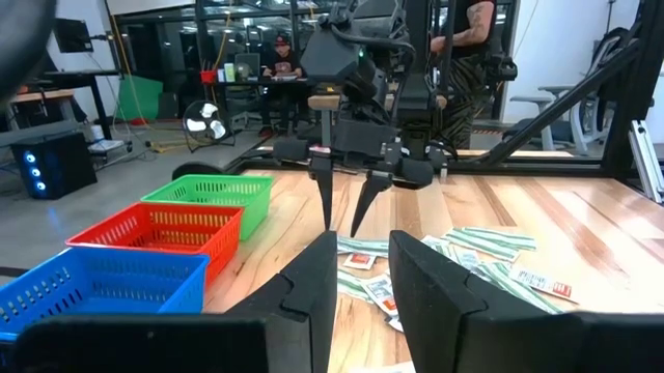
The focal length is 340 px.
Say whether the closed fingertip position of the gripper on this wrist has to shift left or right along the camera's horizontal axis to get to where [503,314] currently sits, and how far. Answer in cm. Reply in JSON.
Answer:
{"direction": "right", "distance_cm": 1.9}

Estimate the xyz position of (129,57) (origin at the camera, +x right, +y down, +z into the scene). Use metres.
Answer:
(-2.684, -1.736, 4.360)

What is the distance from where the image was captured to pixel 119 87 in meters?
4.337

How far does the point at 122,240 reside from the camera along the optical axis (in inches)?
15.82

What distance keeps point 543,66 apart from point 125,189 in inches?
168.06

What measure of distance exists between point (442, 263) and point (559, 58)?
4.227m

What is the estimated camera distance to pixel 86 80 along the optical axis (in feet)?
11.845

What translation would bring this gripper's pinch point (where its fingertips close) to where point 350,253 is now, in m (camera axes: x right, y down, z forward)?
(0.010, 0.059, 0.303)

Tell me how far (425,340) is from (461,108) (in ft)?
6.820

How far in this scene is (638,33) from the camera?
20.86 inches

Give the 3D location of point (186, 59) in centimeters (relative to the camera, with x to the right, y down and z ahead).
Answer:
(-191.2, -168.6, 431.8)

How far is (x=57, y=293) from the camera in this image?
0.313m

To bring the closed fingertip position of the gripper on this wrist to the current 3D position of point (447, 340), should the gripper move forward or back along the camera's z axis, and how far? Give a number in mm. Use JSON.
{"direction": "back", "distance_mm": 44}

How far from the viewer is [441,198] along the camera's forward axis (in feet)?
1.827

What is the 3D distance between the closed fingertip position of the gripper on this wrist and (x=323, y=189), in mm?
301

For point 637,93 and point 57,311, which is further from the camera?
point 637,93

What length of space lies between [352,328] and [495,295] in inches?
10.09

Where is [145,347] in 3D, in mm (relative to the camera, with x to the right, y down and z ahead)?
(-20, 17, 36)

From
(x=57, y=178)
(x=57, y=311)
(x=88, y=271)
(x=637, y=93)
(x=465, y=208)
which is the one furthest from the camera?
(x=57, y=178)

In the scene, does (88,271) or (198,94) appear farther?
(198,94)

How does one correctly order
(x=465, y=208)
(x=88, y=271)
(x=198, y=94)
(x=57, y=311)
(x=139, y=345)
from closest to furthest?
(x=139, y=345) < (x=57, y=311) < (x=88, y=271) < (x=465, y=208) < (x=198, y=94)

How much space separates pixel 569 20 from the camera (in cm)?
328.7

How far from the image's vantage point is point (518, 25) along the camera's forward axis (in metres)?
3.379

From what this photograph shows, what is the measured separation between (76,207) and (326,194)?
10.085 feet

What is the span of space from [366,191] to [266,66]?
3857mm

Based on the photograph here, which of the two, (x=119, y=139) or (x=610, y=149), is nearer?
(x=610, y=149)

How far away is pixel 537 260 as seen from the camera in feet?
1.256
